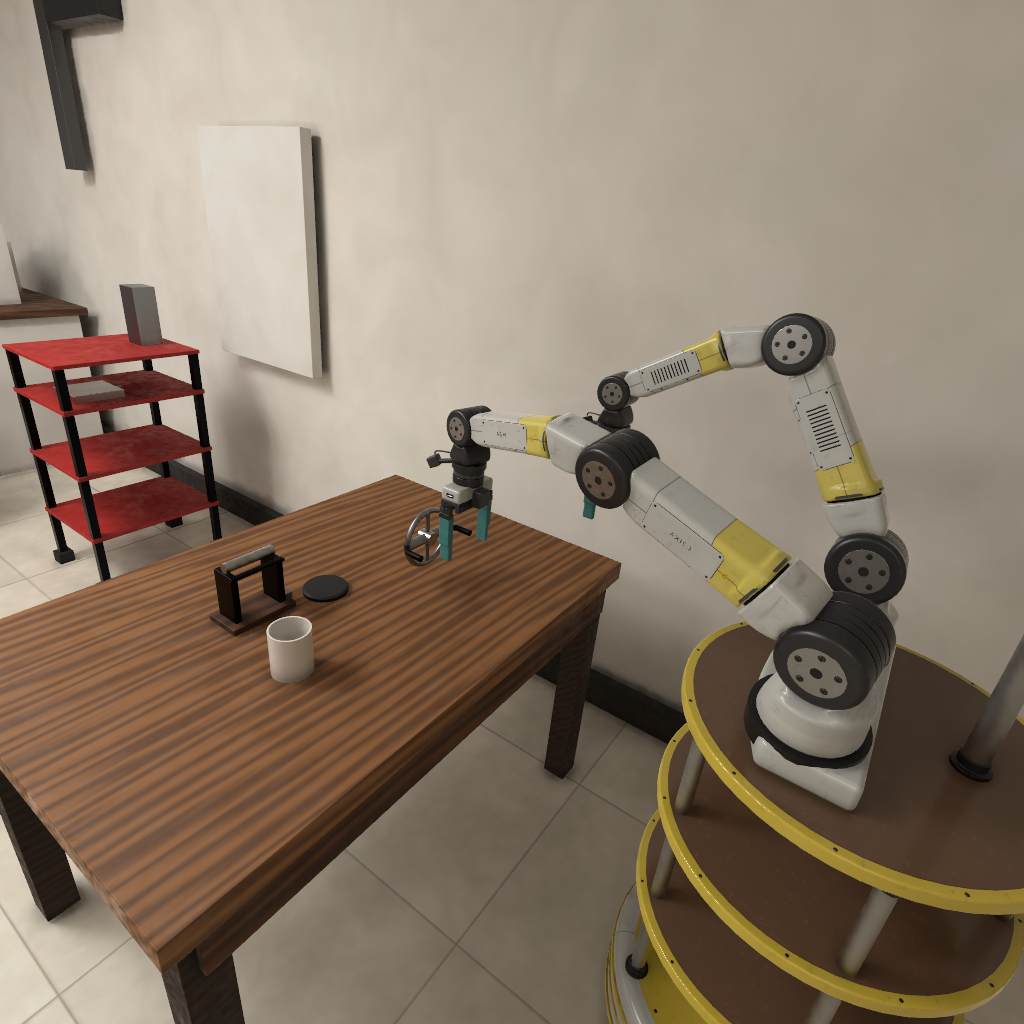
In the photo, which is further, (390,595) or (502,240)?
(502,240)

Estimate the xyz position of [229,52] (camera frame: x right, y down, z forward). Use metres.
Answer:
(-1.090, -1.772, 2.390)

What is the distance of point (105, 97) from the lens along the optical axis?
2952mm

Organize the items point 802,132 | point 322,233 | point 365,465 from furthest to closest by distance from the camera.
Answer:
point 365,465
point 322,233
point 802,132

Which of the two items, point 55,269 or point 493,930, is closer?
point 493,930

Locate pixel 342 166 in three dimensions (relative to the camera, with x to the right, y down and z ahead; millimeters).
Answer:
(-613, -1249, 2240)

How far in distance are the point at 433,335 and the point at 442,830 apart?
161.6cm

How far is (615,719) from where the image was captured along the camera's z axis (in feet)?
7.241

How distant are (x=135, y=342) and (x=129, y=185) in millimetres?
1080

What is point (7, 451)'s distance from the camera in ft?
11.547

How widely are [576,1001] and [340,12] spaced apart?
2913mm

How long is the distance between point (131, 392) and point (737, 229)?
2346mm

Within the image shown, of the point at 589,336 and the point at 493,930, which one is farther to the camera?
the point at 589,336

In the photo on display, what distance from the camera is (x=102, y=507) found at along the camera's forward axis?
2.737m

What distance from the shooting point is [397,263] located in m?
2.232

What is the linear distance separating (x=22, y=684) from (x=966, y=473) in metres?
1.995

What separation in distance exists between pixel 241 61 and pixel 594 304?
1769 millimetres

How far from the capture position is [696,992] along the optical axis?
1.035 m

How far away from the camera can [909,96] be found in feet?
4.255

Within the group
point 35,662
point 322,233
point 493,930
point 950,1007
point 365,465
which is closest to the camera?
point 950,1007

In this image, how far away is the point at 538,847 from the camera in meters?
1.733

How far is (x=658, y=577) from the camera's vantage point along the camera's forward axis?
6.586 ft

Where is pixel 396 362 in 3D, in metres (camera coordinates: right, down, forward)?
(-0.445, -0.576, 2.386)
